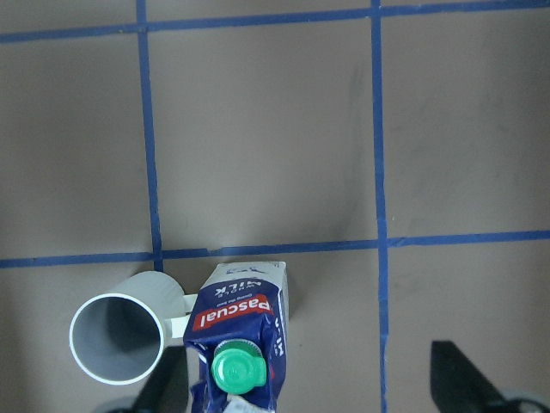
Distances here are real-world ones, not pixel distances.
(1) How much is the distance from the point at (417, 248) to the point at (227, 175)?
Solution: It's about 21.9cm.
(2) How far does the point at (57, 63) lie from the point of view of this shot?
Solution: 41.6cm.
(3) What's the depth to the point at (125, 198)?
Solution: Somewhere near 42.9cm.
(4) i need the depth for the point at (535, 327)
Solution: I'd say 43.4cm.
